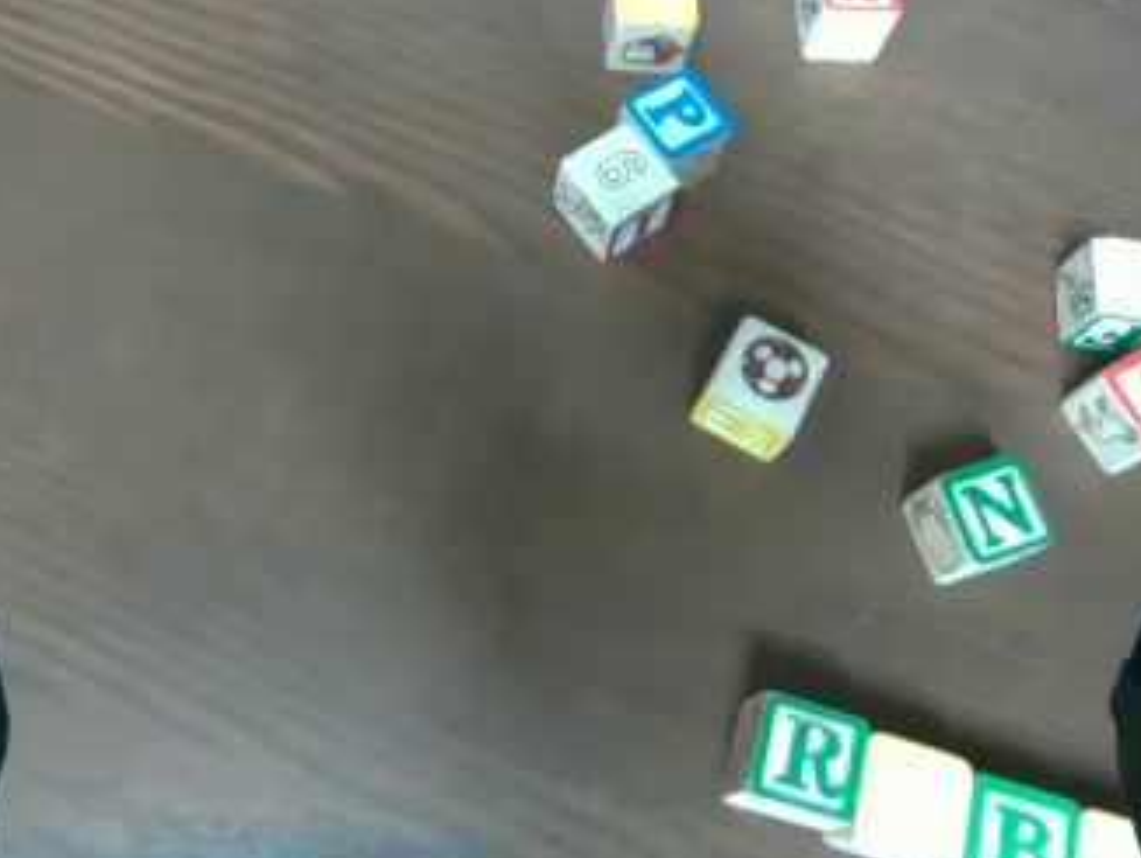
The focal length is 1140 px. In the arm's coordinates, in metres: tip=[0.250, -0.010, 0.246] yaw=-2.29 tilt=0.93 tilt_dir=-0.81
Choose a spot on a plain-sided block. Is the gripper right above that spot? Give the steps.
Plain-sided block: pixel (1114, 278)
Going straight down, the gripper lands at: (442, 802)
Gap right in the picture ≈ 0.218 m
Gap up in the picture ≈ 0.161 m
Picture right, in the arm's axes = (cos(yaw), sin(yaw)) = (cos(-2.29), sin(-2.29)) = (-0.659, -0.752)
Picture up, in the arm's axes = (-sin(yaw), cos(yaw)) = (0.752, -0.659)
Move = gap right · picture right + gap up · picture up = 0.218 · (-0.659, -0.752) + 0.161 · (0.752, -0.659) = (-0.023, -0.270) m
Goal = tip + move = (0.250, -0.010) + (-0.023, -0.270) = (0.227, -0.280) m
Distance to move = √((-0.023)² + (-0.270)²) = 0.271 m
Lined up (within 0.02 m)? 0.271 ≥ 0.02, so no
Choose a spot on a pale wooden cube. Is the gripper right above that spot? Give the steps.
Pale wooden cube: pixel (764, 383)
Going straight down, the gripper lands at: (442, 802)
Gap right in the picture ≈ 0.093 m
Gap up in the picture ≈ 0.119 m
Picture right, in the arm's axes = (cos(yaw), sin(yaw)) = (cos(-2.29), sin(-2.29)) = (-0.659, -0.752)
Picture up, in the arm's axes = (-sin(yaw), cos(yaw)) = (0.752, -0.659)
Move = gap right · picture right + gap up · picture up = 0.093 · (-0.659, -0.752) + 0.119 · (0.752, -0.659) = (0.028, -0.148) m
Goal = tip + move = (0.250, -0.010) + (0.028, -0.148) = (0.278, -0.158) m
Distance to move = √(0.028² + (-0.148)²) = 0.151 m
Lined up (within 0.02 m)? 0.151 ≥ 0.02, so no
